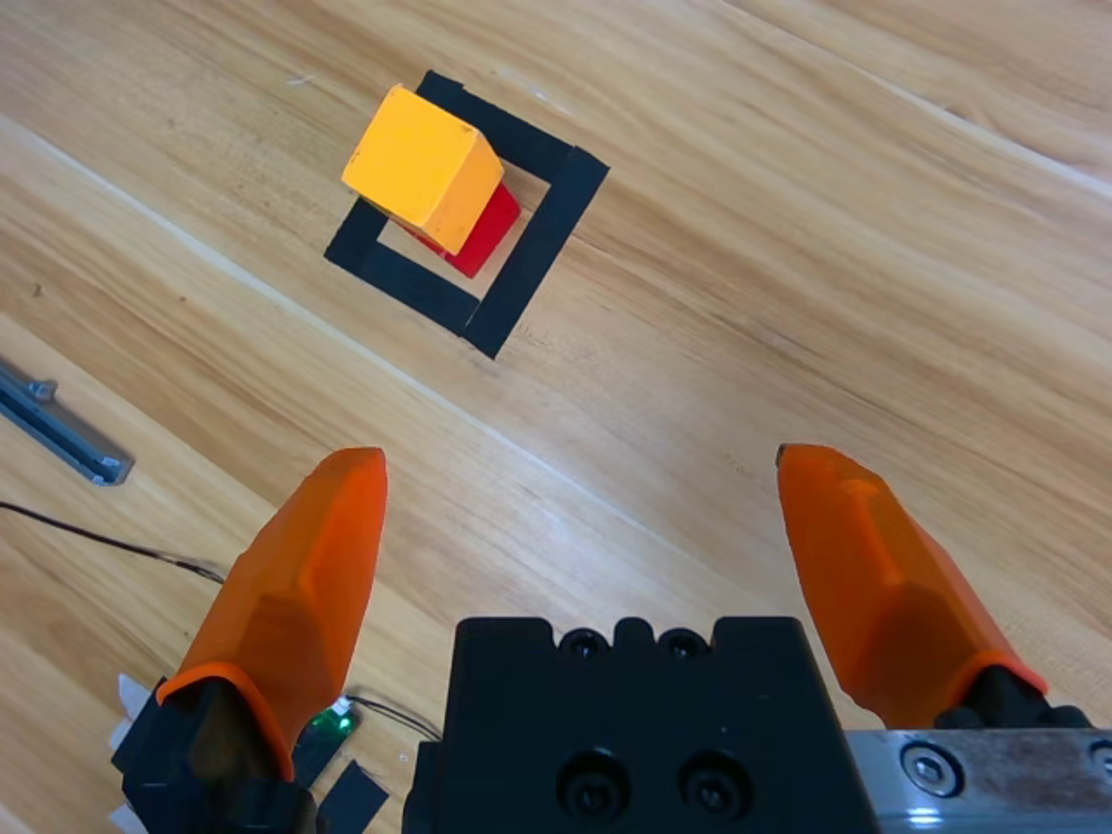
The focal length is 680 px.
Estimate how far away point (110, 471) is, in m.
0.341
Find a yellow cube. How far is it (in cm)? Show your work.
Location: (423, 164)
Opposite edges: (366, 134), (486, 204)
Span in pixels = √((486 - 366)² + (204 - 134)²) = 139 px
Actual span ≈ 5.0 cm
Distance from the camera = focal length × actual span / span in pixels = 680 × 5.0 / 139 = 24.5 cm
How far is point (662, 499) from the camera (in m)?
0.303
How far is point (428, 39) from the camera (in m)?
0.325
